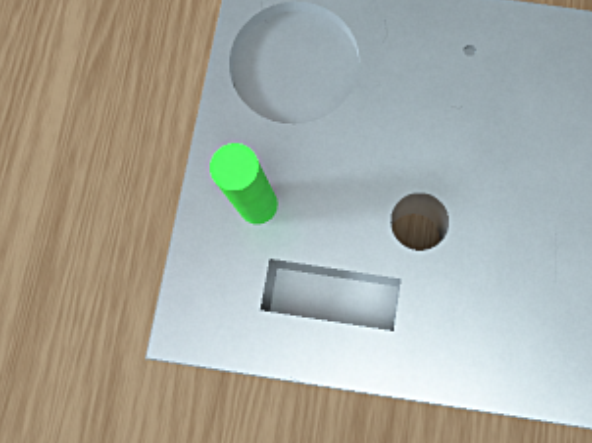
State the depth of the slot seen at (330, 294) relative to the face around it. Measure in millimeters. 24 mm
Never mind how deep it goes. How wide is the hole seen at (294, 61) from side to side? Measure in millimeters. 42 mm
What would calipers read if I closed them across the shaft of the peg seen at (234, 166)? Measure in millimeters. 12 mm
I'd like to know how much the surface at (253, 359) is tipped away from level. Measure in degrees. 0°
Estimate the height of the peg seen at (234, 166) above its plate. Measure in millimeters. 49 mm
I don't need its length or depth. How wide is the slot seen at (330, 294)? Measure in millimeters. 16 mm
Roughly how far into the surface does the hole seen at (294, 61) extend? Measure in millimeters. 8 mm
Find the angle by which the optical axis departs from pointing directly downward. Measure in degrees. 11°
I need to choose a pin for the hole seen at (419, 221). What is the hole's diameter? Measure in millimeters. 18 mm
